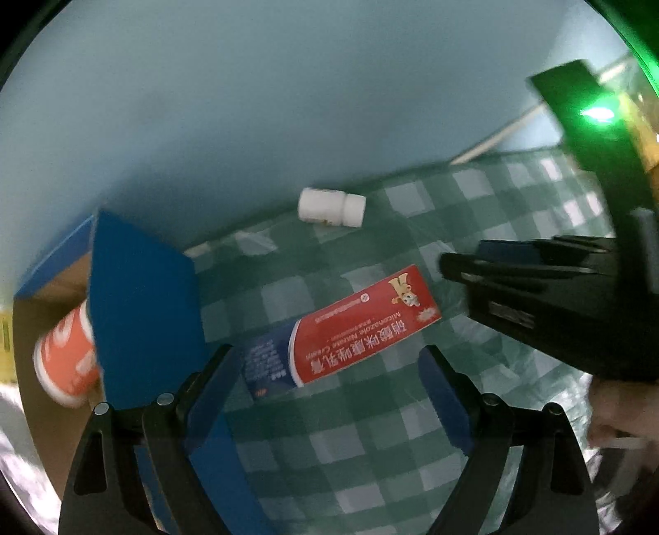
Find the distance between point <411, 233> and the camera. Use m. It's 0.195 metres away.
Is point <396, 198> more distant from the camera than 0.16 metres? Yes.
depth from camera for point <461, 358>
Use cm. Point <461, 358> sits about 16.9 centimetres away.
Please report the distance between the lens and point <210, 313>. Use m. Approximately 0.203 metres.
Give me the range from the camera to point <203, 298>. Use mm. Point <203, 298> sits about 206 millimetres away.
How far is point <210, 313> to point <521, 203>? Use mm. It comes to 303 millimetres.
